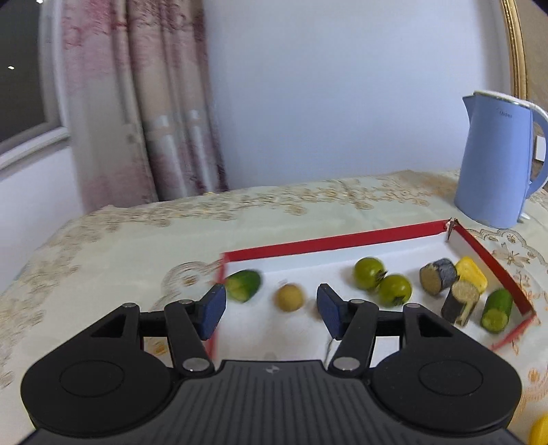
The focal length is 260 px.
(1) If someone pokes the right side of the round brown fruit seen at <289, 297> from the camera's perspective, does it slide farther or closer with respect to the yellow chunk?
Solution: farther
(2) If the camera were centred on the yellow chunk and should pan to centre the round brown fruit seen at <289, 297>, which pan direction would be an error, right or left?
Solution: right
